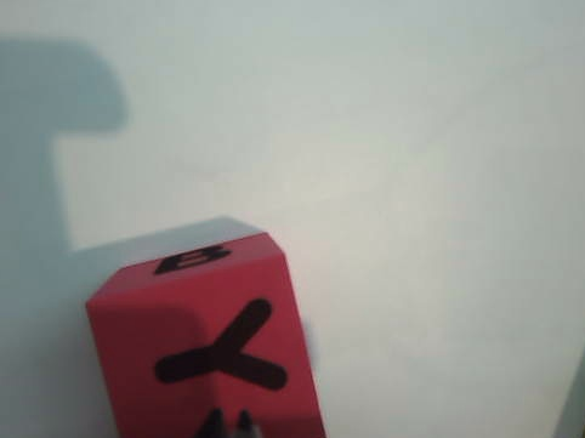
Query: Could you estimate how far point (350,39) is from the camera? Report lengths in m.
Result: Its depth is about 0.188 metres.
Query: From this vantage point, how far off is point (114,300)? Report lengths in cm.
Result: About 13.3 centimetres.
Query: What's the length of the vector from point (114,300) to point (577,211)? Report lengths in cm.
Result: Around 16.4 centimetres.
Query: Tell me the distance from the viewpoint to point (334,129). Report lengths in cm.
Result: Maybe 18.9 centimetres.
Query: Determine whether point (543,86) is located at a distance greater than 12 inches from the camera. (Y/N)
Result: N
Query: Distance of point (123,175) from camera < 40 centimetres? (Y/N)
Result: Y
